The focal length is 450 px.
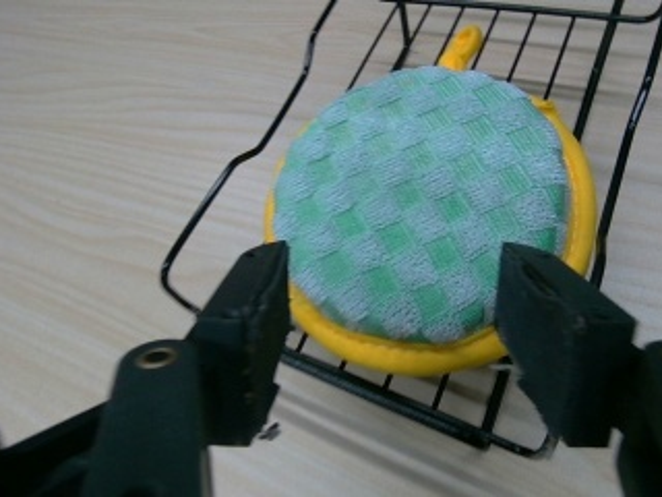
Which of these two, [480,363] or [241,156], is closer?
[480,363]

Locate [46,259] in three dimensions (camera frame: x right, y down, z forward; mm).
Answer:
(-170, 7, 278)

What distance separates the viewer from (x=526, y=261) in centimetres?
8.6

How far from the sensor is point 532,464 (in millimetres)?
160

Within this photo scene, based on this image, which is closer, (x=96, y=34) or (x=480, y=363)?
(x=480, y=363)

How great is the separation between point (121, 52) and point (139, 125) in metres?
0.088

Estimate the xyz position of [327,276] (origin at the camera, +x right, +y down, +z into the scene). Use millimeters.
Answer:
(-1, 9, 147)

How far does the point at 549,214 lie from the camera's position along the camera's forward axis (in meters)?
0.129

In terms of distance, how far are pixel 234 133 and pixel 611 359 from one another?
25.1 centimetres

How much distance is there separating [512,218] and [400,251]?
0.035m

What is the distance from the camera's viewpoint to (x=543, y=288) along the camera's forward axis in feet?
0.258

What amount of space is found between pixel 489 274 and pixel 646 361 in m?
0.064

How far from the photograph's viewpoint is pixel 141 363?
6.8 centimetres

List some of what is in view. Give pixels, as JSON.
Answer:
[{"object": "wire basket", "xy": [632, 121]}]

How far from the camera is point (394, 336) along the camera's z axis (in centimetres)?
13.7

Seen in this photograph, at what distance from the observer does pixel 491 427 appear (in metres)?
0.167

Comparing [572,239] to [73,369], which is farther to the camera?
[73,369]

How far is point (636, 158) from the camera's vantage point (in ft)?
0.649
